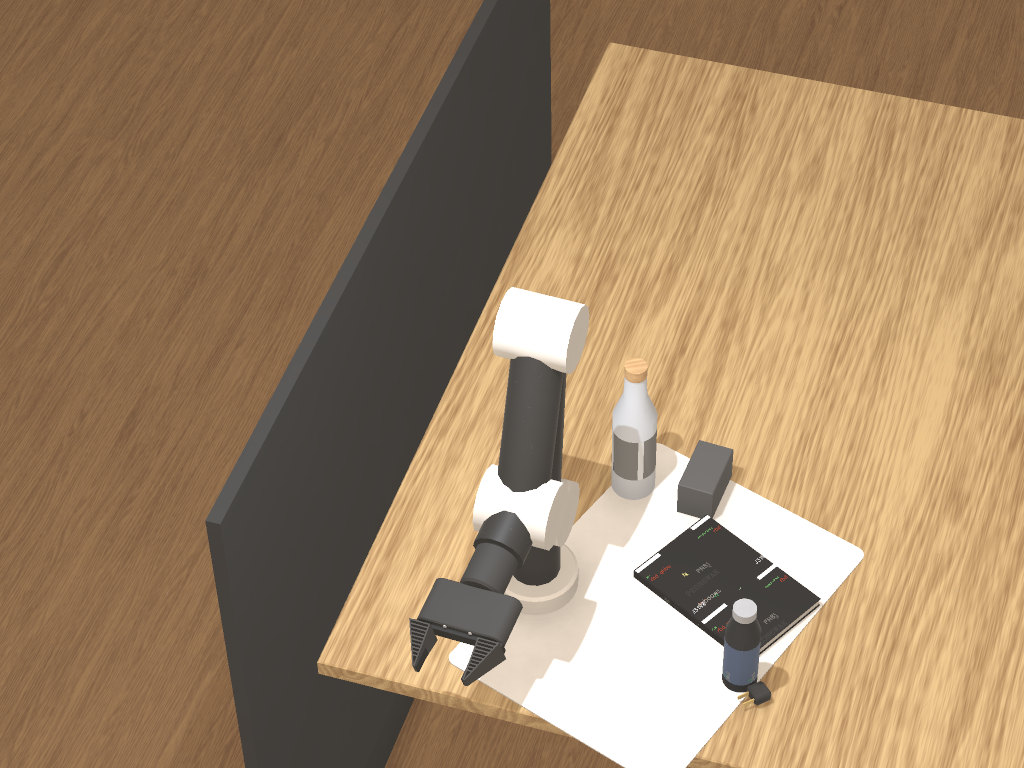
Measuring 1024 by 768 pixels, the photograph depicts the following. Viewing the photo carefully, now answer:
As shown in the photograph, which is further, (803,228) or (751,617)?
(803,228)

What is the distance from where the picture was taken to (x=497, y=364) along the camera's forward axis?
362.4cm

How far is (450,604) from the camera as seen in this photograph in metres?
3.018

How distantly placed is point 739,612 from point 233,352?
1.924m

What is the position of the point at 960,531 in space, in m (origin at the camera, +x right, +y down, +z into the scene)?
(0.604, 0.199, 3.390)

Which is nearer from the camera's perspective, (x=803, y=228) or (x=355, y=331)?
(x=355, y=331)

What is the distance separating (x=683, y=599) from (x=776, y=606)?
12.1 centimetres

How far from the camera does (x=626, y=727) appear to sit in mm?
3173

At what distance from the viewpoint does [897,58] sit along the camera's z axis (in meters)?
5.404

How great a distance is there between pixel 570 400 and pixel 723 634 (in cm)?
47.6

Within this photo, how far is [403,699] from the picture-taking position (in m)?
4.174

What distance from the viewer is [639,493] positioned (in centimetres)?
342.9

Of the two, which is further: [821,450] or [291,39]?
[291,39]

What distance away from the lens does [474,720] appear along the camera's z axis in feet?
13.818

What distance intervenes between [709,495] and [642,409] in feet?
0.506

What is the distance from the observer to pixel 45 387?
15.644 feet

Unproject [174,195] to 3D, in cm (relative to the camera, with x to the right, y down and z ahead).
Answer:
(-68.9, -38.5, 514.0)
